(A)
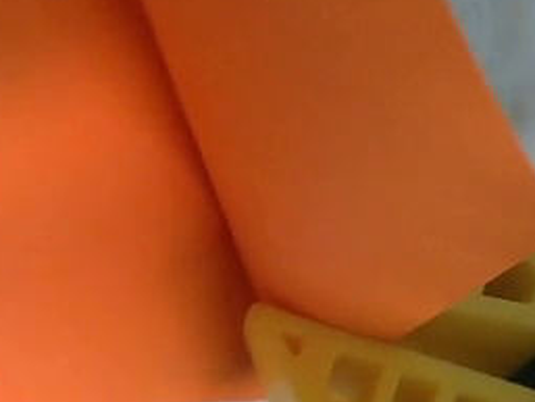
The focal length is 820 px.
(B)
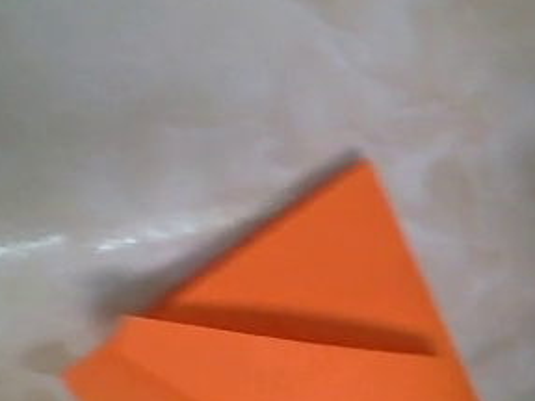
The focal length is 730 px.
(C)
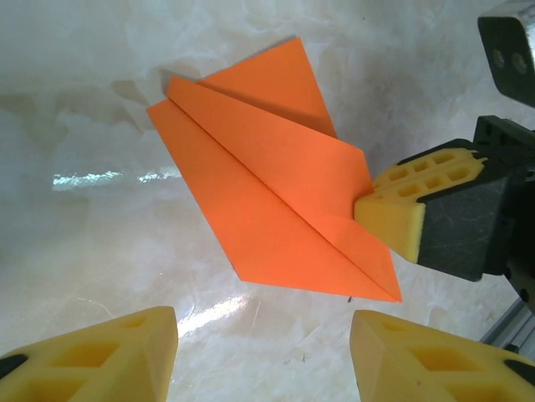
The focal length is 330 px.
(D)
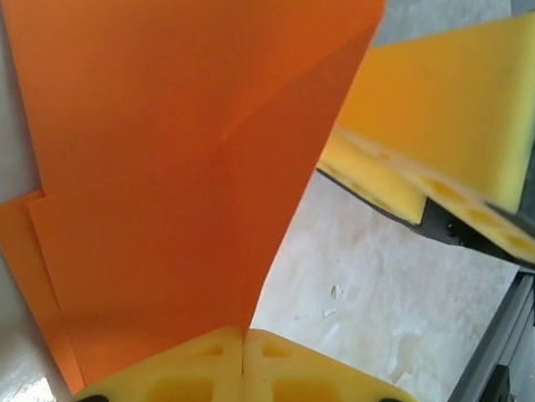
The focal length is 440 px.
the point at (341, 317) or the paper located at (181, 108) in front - The paper located at (181, 108)
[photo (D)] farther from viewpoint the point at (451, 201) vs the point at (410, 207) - The point at (410, 207)
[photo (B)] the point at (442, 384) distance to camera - 21.3 cm
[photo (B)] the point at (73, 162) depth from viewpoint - 16.1 cm
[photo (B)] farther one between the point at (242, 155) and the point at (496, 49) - The point at (496, 49)
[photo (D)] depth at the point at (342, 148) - 12.8 cm
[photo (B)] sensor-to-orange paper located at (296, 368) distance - 18.8 cm
